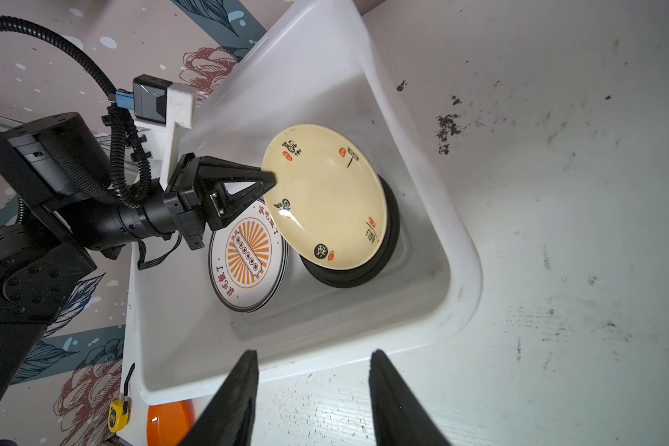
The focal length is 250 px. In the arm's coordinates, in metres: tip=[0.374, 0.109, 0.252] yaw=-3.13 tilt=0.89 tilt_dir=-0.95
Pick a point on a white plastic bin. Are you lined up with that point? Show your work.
White plastic bin: at (310, 75)
Where the gripper would land if lowered vertically: (389, 325)
Error right in the picture: about -0.094 m
Error up in the picture: about 0.261 m
Picture right, in the arm's axes = (cos(yaw), sin(yaw)) = (cos(-3.13), sin(-3.13)) = (-1.000, -0.012)
Picture up, in the arm's axes = (-sin(yaw), cos(yaw)) = (0.012, -1.000)
Move = error right * picture right + error up * picture up = -0.094 * (-1.000, -0.012) + 0.261 * (0.012, -1.000) = (0.097, -0.260) m
Target = tip + move = (0.374, 0.109) + (0.097, -0.260) = (0.471, -0.151) m
Distance to move = sqrt(0.097^2 + (-0.260)^2) = 0.278 m
Lined up (within 0.02 m)? 0.278 >= 0.02, so no
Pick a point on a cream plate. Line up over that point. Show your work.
Cream plate: at (325, 202)
Where the gripper would land if lowered vertically: (389, 325)
Error right in the picture: about -0.079 m
Error up in the picture: about 0.106 m
Picture right, in the arm's axes = (cos(yaw), sin(yaw)) = (cos(-3.13), sin(-3.13)) = (-1.000, -0.012)
Picture up, in the arm's axes = (-sin(yaw), cos(yaw)) = (0.012, -1.000)
Move = error right * picture right + error up * picture up = -0.079 * (-1.000, -0.012) + 0.106 * (0.012, -1.000) = (0.080, -0.105) m
Target = tip + move = (0.374, 0.109) + (0.080, -0.105) = (0.454, 0.004) m
Distance to move = sqrt(0.080^2 + (-0.105)^2) = 0.132 m
Already lined up (within 0.02 m)? 0.132 >= 0.02, so no
